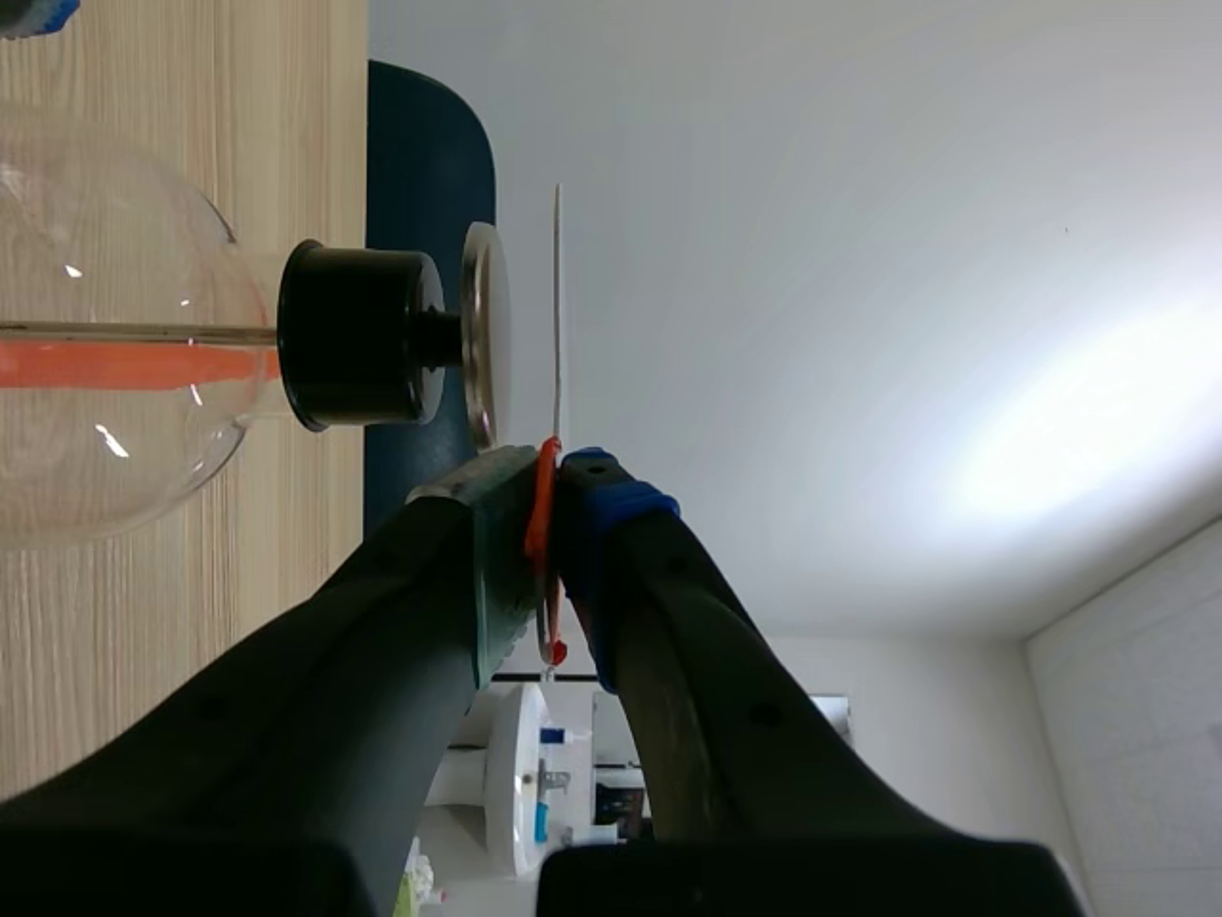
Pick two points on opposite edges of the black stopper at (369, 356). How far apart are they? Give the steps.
Actual span ≈ 3.4 cm
Opposite edges: (369, 251), (369, 423)
Span in the image = 423 - 251 = 172 px
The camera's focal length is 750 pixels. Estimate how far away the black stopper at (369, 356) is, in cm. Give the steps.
Distance = focal length * actual span / span in the image = 750 * 3.4 / 172 = 14.8 cm
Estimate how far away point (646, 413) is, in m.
1.475
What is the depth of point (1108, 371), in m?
1.333
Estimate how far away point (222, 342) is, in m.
0.137
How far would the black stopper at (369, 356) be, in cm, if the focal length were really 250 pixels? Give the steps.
Distance = focal length * actual span / span in the image = 250 * 3.4 / 172 = 4.9 cm
